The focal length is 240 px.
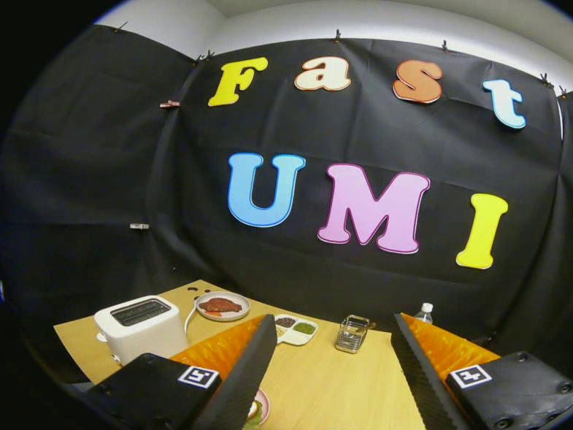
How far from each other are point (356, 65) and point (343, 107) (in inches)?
9.45

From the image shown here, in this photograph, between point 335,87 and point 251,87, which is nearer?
point 335,87

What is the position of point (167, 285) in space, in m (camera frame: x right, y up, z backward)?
(-0.675, -0.415, -1.148)

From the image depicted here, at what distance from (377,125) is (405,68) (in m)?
0.332

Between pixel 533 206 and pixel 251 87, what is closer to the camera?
pixel 533 206

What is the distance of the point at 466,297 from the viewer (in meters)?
0.616

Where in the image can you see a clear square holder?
(352, 332)

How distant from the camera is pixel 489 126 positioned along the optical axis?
555 mm

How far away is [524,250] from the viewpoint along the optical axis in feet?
1.705

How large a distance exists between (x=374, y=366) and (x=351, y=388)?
11.4cm

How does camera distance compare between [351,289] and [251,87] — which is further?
[251,87]

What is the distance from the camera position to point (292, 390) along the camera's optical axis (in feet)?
1.333

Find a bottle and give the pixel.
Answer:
(425,311)

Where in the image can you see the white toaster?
(141, 328)

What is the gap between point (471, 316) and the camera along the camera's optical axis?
1.984 feet

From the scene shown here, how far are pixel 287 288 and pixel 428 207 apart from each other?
614 millimetres

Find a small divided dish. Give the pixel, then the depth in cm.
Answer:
(296,329), 68.0 cm

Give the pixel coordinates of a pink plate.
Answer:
(265, 405)

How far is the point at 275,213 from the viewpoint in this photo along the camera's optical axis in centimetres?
88.1

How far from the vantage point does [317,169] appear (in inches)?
31.84

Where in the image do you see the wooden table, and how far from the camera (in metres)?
(333, 391), 0.397 metres

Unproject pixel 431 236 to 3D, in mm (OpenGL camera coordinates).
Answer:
(464, -76, -667)

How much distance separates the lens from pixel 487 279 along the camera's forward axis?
0.584 meters
